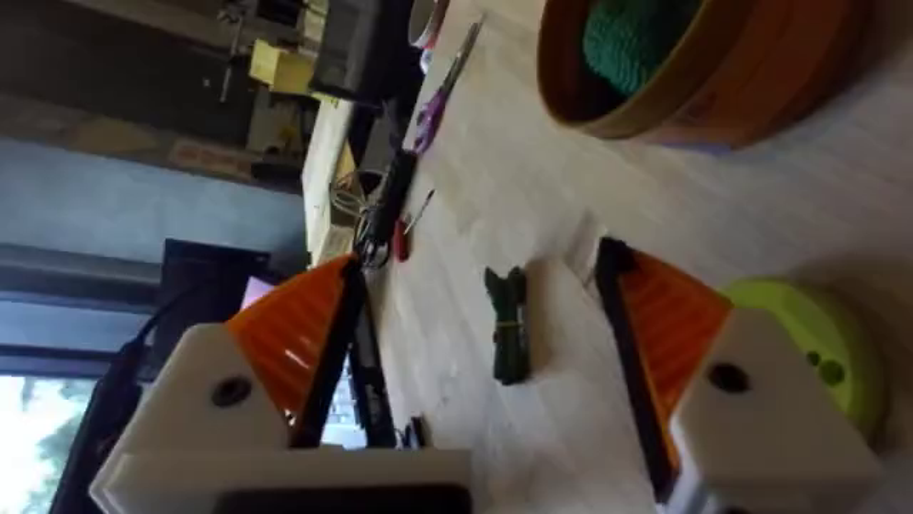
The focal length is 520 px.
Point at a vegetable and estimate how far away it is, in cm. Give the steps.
Pixel: (509, 324)
Opposite edges: (505, 278), (510, 385)
Size in pixels = sqrt((510 - 505)^2 + (385 - 278)^2) = 107 px
True size ≈ 9.3 cm
Distance = focal length * true size / size in pixels = 520 * 9.3 / 107 = 45.2 cm
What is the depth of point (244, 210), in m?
3.595
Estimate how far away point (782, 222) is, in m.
0.262
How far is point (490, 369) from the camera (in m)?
0.493
